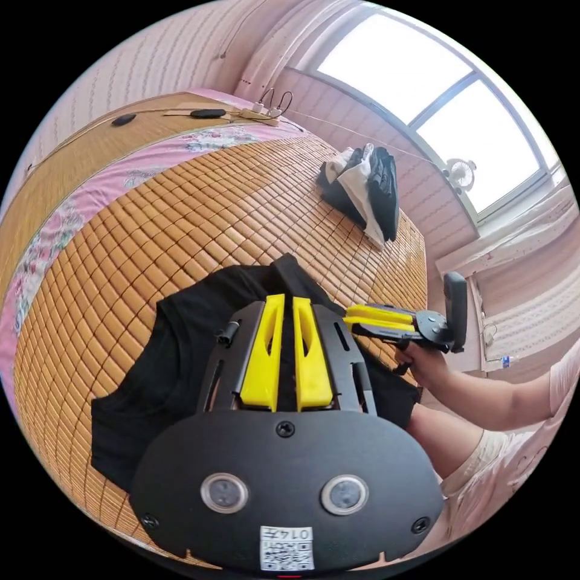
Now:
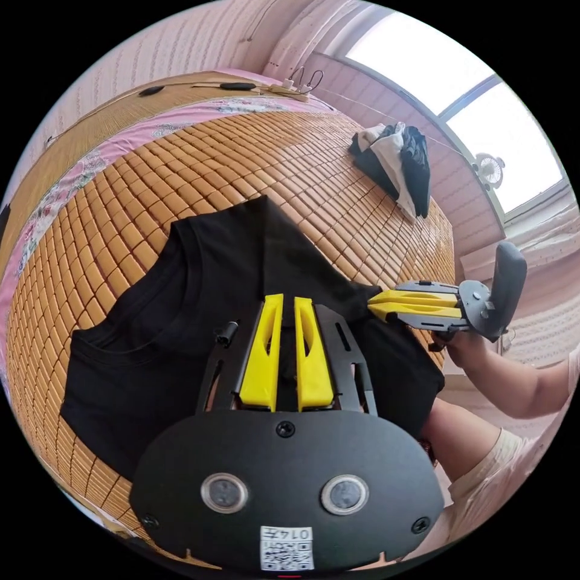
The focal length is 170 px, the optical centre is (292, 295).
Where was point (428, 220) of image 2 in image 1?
[398, 240]
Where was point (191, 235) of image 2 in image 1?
[176, 314]
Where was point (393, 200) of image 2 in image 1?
[361, 230]
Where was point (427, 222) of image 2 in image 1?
[396, 242]
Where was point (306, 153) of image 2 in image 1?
[274, 196]
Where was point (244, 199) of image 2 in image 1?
[218, 264]
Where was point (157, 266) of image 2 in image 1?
[151, 342]
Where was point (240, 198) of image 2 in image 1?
[214, 264]
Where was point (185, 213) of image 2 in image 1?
[167, 288]
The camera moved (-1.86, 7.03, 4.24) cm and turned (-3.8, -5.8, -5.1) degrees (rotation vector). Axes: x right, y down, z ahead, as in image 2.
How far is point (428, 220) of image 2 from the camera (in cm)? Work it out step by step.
In image 1: (398, 240)
Lens distortion: too large to triangulate
Depth: about 53.2 cm
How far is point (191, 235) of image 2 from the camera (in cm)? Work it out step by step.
In image 1: (176, 314)
Lens distortion: too large to triangulate
Depth: about 17.8 cm
